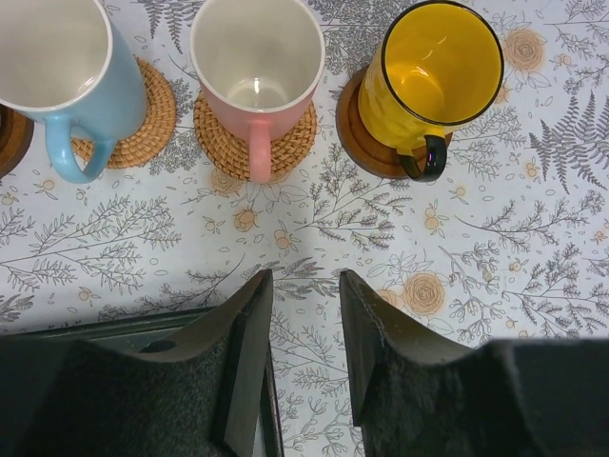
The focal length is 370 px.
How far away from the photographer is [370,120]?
12.13 inches

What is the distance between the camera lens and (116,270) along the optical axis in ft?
1.011

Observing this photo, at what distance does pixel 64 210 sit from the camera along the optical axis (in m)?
0.306

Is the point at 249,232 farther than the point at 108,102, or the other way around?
the point at 249,232

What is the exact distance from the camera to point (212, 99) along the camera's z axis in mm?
231

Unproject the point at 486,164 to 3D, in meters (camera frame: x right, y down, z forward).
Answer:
(0.171, -0.066, 0.355)

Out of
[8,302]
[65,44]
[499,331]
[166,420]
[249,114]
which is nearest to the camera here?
[166,420]

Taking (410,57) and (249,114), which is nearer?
(249,114)

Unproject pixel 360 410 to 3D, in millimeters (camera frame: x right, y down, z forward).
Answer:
(14, 46, 96)

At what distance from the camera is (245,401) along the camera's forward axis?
0.288 ft

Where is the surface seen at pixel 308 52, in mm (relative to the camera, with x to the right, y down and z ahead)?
(1, -119, 245)

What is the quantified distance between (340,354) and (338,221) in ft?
0.384

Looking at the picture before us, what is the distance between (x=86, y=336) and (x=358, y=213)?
0.801 ft

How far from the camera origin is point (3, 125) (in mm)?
295

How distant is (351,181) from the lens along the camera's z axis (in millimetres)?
338

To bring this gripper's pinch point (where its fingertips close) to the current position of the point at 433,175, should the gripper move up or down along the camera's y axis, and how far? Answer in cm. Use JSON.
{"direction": "up", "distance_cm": 5.9}

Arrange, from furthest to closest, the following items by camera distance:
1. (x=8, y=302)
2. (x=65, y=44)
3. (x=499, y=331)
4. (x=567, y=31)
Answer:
1. (x=567, y=31)
2. (x=499, y=331)
3. (x=8, y=302)
4. (x=65, y=44)

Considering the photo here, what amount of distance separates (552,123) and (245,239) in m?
0.321

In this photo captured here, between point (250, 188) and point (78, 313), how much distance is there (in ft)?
0.575

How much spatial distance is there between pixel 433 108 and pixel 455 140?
0.141ft

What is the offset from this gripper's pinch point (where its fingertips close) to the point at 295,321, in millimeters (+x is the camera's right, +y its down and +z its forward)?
(-10, 58, 174)

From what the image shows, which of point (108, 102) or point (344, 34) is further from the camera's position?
point (344, 34)

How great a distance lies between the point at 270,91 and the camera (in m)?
0.323

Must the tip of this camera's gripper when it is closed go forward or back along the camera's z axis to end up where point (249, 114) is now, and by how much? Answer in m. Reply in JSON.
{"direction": "forward", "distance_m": 0.076}

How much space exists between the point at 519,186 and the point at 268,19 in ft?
0.898

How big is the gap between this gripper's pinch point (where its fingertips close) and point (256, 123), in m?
0.125

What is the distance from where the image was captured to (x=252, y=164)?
0.235m
